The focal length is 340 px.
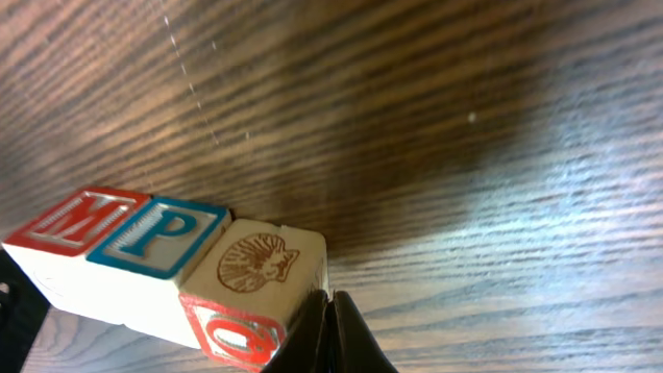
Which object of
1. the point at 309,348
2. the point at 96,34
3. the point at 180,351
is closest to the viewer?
the point at 309,348

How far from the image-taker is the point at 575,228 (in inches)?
2.93

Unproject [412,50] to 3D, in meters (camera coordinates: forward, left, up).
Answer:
(0.064, -0.015, 0.026)

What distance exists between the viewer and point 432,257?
92 millimetres

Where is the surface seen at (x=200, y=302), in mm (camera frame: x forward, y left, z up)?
(82, 32, -28)

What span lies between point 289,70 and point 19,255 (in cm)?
9.5

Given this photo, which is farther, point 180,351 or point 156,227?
point 180,351

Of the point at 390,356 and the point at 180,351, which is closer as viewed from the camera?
the point at 390,356

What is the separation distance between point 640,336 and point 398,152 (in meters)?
0.08

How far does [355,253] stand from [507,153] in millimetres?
49

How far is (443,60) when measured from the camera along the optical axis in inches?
2.52

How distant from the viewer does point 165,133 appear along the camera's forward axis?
95mm

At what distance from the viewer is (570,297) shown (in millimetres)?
85

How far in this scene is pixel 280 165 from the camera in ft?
0.29

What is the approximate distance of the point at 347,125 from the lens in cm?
7.7

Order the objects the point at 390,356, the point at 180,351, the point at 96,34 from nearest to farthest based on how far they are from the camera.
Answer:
the point at 96,34, the point at 390,356, the point at 180,351

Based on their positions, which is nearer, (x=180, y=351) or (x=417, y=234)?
(x=417, y=234)

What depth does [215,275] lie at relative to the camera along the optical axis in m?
0.09

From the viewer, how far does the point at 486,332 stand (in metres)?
0.10

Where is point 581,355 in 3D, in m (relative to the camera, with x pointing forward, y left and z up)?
(0.095, -0.070, -0.048)

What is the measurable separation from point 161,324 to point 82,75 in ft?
0.24

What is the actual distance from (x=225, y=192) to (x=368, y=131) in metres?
0.05
